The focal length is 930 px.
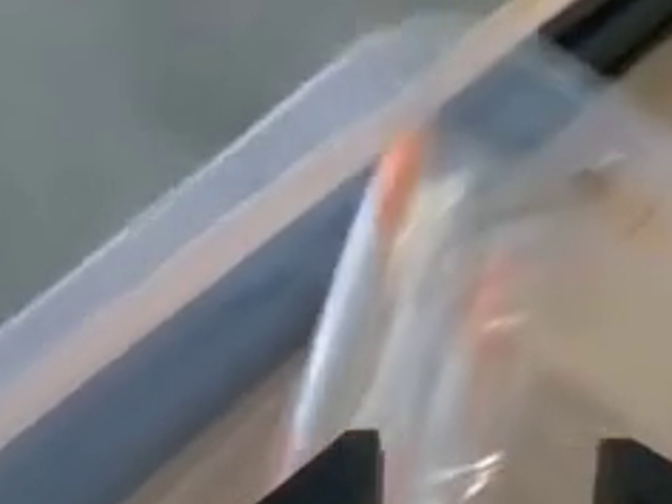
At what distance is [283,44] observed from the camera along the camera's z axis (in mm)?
1479

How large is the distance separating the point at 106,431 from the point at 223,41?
1.351m

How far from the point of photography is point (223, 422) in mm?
220

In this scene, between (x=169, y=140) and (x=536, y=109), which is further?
(x=169, y=140)

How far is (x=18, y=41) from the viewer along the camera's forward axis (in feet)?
4.934

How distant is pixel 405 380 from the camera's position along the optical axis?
176 mm

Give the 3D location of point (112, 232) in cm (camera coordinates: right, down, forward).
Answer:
(-30.6, -2.5, 130.8)

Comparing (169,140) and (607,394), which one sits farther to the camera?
(169,140)

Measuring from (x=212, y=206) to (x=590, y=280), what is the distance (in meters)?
0.114

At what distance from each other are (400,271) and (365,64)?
0.129 feet

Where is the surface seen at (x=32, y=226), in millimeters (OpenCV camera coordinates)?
(-417, -33, 1318)

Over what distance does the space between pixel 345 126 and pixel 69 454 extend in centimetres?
8.6

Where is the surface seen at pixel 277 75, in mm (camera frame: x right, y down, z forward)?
(-86, -266, 1444)

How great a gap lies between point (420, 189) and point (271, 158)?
0.029 meters

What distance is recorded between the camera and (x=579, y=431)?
21.9cm

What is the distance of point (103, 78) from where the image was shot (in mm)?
1457

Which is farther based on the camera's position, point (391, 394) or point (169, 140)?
point (169, 140)

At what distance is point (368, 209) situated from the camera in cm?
17.3

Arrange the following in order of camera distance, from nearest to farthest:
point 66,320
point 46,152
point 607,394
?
point 66,320 < point 607,394 < point 46,152

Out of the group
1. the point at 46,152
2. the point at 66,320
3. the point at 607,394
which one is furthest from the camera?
the point at 46,152

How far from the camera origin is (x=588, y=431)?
0.717 ft

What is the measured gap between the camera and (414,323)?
0.179 metres

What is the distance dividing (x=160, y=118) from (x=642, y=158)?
1.208 meters
